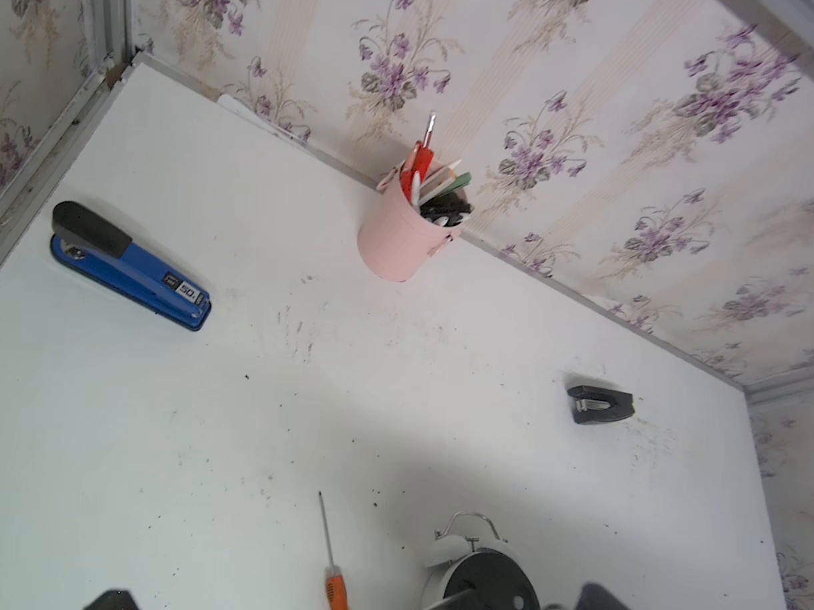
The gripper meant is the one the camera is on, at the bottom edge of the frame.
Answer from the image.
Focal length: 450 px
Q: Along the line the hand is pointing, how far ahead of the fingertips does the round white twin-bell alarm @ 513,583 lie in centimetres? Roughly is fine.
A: approx. 24 centimeters
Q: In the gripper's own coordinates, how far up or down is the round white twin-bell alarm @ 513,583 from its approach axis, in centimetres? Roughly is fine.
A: 31 centimeters down
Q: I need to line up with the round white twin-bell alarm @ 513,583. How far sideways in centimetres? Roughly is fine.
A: 16 centimeters to the right
